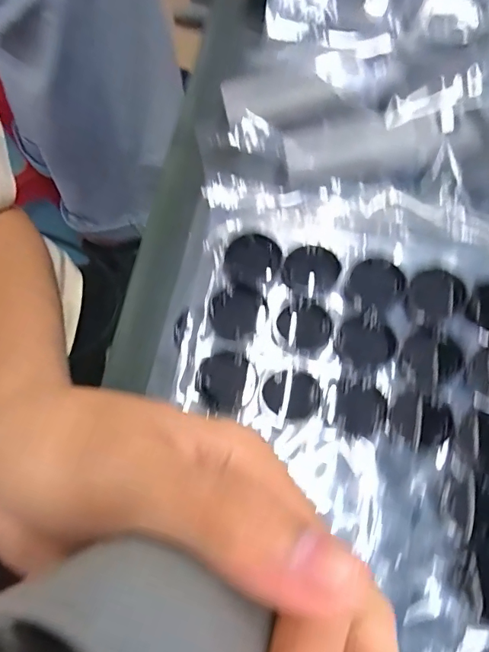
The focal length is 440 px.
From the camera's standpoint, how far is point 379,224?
25.0 centimetres

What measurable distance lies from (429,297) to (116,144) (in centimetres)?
52.0

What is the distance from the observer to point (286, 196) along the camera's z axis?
254mm

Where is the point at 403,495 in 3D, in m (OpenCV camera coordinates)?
(0.074, 0.079, 0.204)

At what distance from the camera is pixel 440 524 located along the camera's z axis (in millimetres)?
199

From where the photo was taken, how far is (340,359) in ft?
0.73

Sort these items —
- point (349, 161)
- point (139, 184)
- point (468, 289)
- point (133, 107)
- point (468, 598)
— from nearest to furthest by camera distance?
point (468, 598), point (468, 289), point (349, 161), point (133, 107), point (139, 184)

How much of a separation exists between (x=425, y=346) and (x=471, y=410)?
0.04 metres

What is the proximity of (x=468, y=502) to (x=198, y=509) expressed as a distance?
0.16 metres

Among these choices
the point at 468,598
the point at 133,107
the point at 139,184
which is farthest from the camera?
the point at 139,184

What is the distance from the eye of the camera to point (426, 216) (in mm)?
266

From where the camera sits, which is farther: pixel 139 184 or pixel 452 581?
pixel 139 184

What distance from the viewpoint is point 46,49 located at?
0.43 meters

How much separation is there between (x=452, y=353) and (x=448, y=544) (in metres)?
0.09

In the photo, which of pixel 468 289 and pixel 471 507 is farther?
pixel 468 289

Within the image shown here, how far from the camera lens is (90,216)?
30.24 inches

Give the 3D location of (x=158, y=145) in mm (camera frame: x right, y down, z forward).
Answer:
(-119, -248, 605)

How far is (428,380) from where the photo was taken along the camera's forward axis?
0.22 m

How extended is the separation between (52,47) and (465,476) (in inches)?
19.82

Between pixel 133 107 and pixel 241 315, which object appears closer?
pixel 241 315

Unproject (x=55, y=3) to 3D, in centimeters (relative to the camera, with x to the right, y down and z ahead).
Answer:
(-16.5, -28.3, 38.5)

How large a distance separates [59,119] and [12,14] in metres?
0.18

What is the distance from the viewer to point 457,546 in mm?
196
